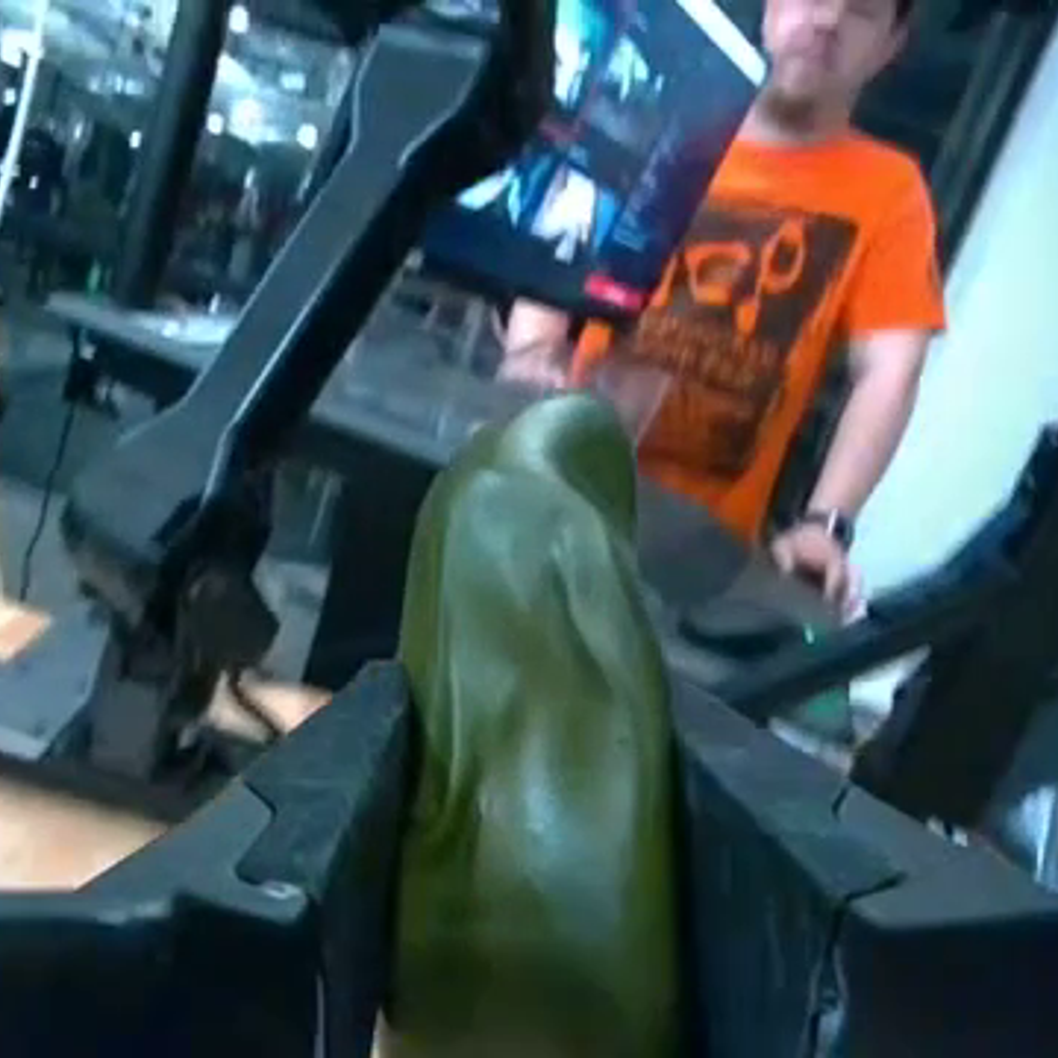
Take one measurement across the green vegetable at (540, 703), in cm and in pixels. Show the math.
Physical span ~ 2.5 cm
Edge pixels: (412, 703), (671, 703)
Apparent span = 671 - 412 = 259 px
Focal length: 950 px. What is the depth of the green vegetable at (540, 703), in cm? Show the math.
Depth = focal length * physical span / apparent span = 950 * 2.5 / 259 = 9.2 cm
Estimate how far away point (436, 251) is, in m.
0.883
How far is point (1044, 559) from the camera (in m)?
0.395
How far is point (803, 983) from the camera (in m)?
0.064
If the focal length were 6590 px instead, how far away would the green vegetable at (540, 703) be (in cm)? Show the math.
Depth = focal length * physical span / apparent span = 6590 * 2.5 / 259 = 63.6 cm
